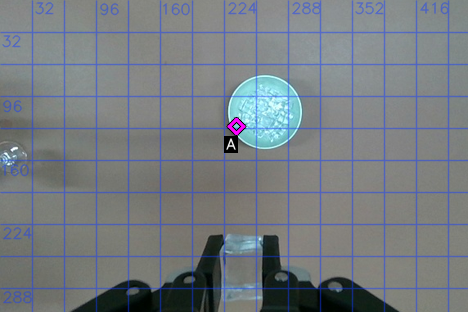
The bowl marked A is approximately 5.4 inches in width.
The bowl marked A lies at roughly 23.6 inches from the camera.
